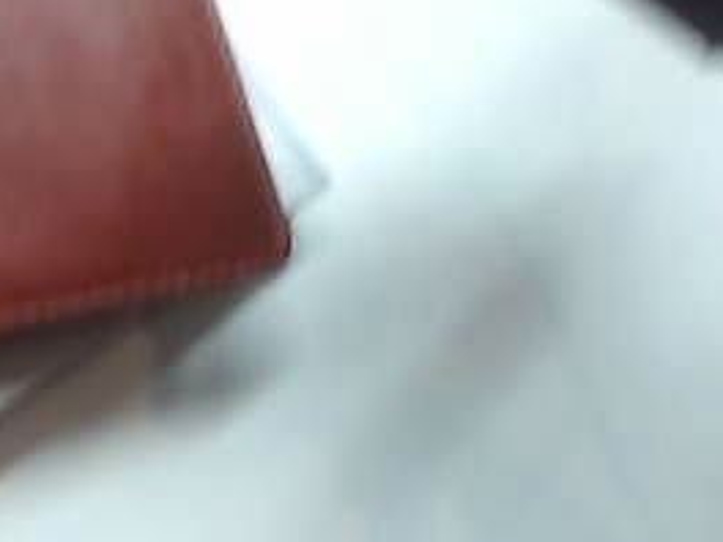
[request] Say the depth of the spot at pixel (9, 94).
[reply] Maybe 22.7 cm.
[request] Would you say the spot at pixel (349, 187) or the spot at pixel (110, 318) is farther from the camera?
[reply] The spot at pixel (349, 187).
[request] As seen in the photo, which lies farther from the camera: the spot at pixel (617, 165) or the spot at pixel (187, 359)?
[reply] The spot at pixel (617, 165) is farther.
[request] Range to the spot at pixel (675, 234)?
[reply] 36.5 cm, roughly.
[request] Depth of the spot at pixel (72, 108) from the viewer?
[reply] Close to 23.2 cm.
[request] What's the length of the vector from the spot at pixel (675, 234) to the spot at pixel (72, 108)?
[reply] Looks like 19.6 cm.
